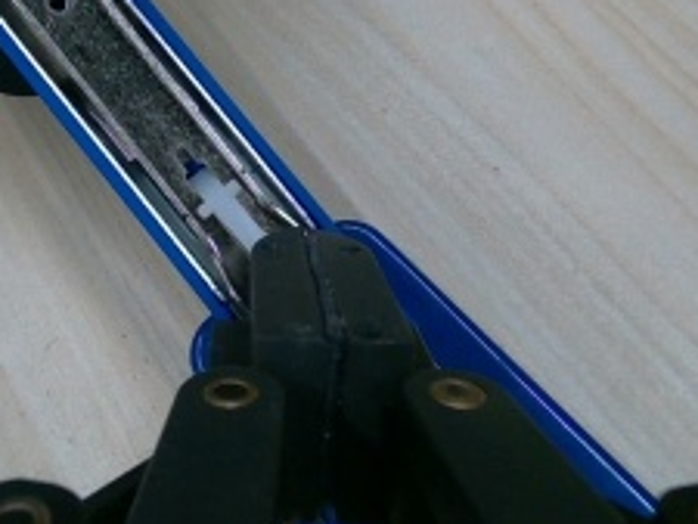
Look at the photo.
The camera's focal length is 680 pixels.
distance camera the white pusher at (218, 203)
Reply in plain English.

It's roughly 11.3 cm from the lens.

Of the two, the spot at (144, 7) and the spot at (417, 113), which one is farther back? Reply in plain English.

I'd go with the spot at (417, 113).

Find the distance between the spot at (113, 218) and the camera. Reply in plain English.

Around 15.1 cm.

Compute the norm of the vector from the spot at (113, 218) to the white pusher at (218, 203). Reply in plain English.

approx 5.1 cm

